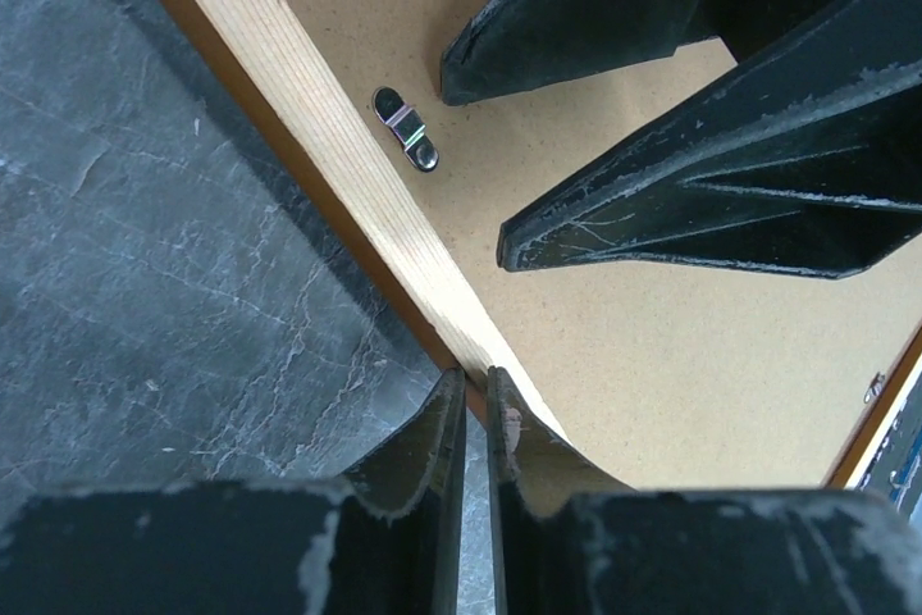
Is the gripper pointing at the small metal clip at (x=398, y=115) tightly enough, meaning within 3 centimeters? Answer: no
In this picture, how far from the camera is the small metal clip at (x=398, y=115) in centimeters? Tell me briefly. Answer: Roughly 13.3 centimeters from the viewpoint.
